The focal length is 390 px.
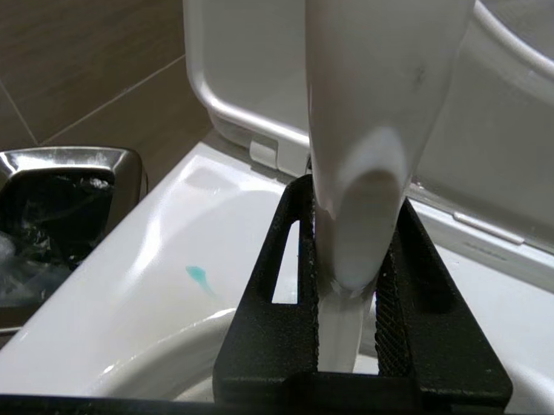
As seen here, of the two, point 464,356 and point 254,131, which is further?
point 254,131

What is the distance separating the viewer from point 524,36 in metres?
0.153

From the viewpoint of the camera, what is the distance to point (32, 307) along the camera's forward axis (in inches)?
13.93

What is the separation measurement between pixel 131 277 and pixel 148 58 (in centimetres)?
47.3

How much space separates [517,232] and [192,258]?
0.592 ft

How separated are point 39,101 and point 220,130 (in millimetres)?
341

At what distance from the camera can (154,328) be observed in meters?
0.203

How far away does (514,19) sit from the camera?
15.1 cm

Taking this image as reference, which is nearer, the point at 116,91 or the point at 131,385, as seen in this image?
the point at 131,385

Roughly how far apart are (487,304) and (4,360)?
24.8 cm

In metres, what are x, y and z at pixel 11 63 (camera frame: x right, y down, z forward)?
(-0.290, -0.157, 0.445)

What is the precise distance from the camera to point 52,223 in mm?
472

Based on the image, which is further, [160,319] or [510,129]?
[160,319]

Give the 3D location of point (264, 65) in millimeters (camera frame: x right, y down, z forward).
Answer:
(-7, -79, 216)

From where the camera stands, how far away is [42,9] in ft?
1.472

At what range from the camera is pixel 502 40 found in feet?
0.471

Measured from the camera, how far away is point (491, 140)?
17.5 cm
